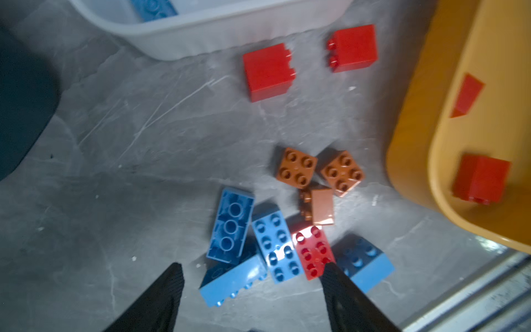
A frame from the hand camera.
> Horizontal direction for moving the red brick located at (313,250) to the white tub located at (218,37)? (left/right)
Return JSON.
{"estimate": "left"}
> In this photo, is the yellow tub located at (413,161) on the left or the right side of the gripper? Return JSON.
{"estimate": "right"}
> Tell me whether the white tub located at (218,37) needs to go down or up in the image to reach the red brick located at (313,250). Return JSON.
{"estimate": "down"}
